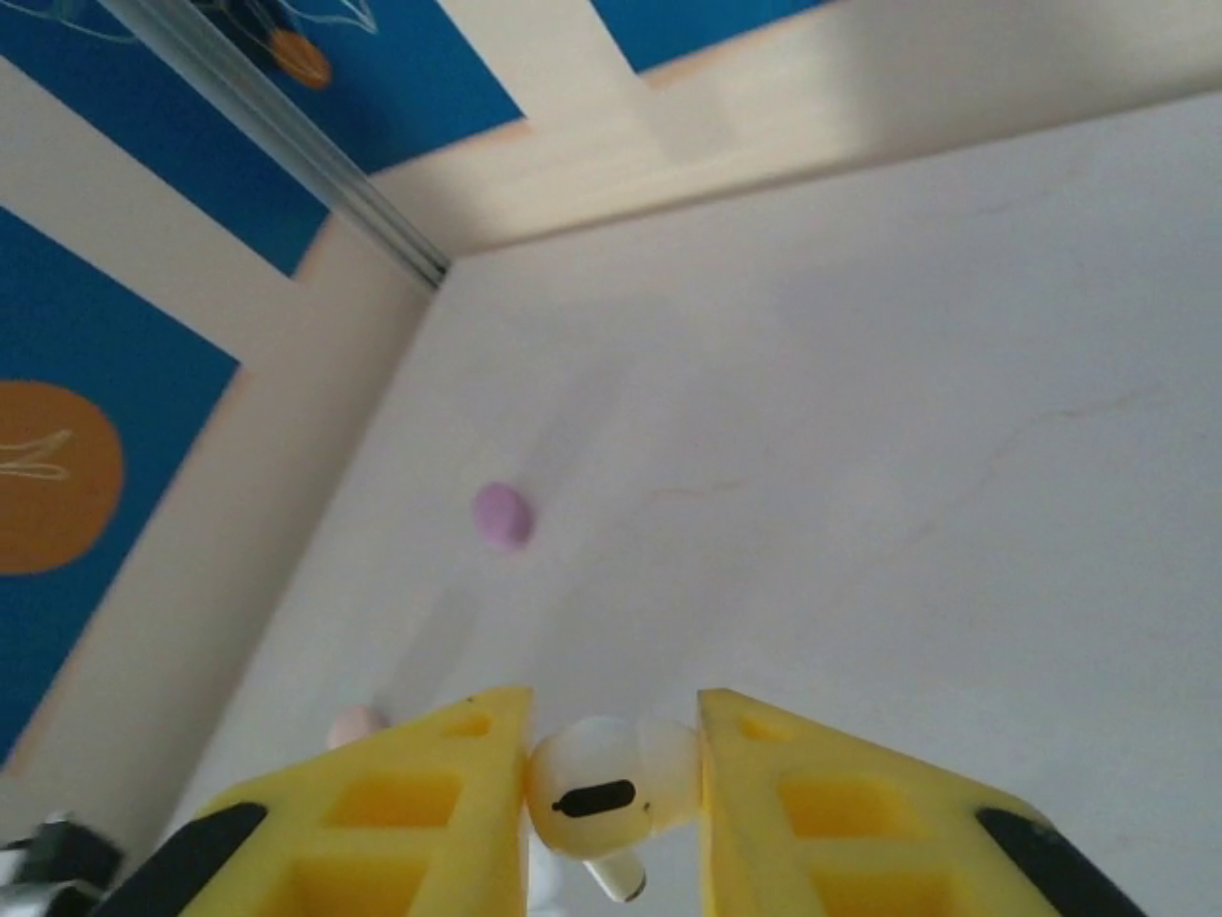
In reality, the earbud at column 613, row 782 is 17 mm wide.
The estimated depth of the earbud at column 613, row 782 from the camera is 80 mm.
